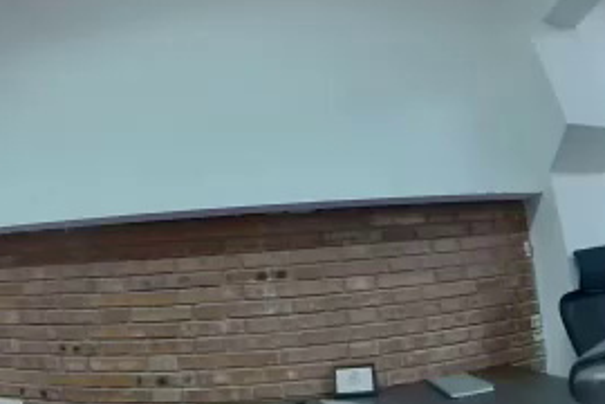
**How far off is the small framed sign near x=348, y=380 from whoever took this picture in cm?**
about 105.9 centimetres

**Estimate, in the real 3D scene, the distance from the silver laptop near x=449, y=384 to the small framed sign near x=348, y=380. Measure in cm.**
about 32.9 centimetres

